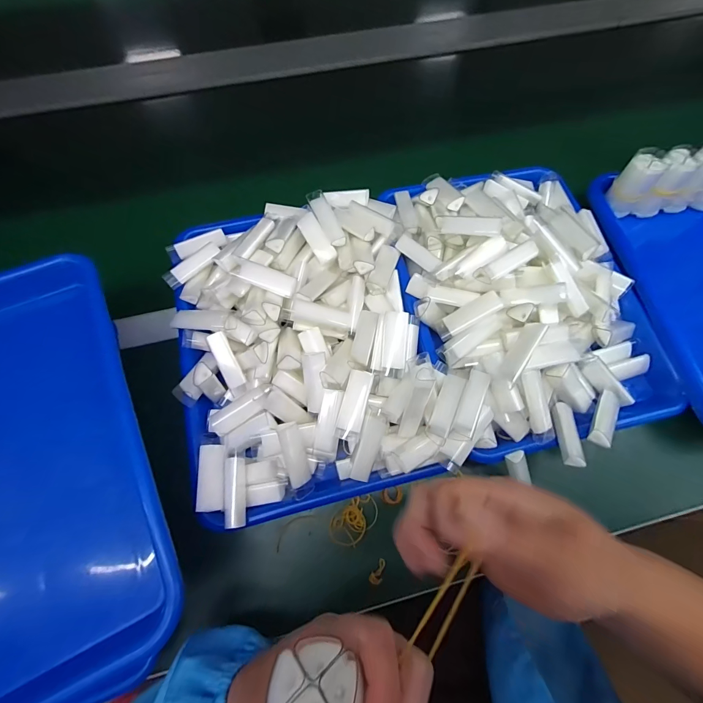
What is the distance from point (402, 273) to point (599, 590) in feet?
0.99

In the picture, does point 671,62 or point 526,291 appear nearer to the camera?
point 526,291

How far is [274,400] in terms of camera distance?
1.069 ft

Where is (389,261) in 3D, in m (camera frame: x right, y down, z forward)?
(0.040, -0.097, 0.378)

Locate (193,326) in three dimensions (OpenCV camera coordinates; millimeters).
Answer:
(-156, -24, 348)

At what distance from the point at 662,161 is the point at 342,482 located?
19.03 inches

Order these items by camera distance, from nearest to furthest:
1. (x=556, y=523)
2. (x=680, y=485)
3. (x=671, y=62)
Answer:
(x=556, y=523), (x=680, y=485), (x=671, y=62)

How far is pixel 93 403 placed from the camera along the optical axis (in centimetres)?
28.4

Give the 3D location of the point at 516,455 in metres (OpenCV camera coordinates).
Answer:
(0.146, 0.092, 0.313)

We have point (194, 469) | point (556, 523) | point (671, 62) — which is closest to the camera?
point (556, 523)

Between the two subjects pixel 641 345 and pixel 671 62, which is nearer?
pixel 641 345

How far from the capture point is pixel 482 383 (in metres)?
0.31

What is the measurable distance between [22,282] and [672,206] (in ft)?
2.33

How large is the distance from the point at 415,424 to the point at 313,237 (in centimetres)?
22.5

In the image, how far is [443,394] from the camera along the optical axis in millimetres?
310

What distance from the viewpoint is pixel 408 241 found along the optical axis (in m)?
0.38

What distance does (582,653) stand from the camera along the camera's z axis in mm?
329

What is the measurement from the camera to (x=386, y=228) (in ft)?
1.25

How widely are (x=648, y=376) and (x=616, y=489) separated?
0.405ft

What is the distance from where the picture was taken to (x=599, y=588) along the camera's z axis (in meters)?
0.17

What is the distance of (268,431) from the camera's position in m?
0.32

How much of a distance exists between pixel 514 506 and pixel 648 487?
0.958 feet

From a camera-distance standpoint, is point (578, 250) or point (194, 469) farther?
point (578, 250)
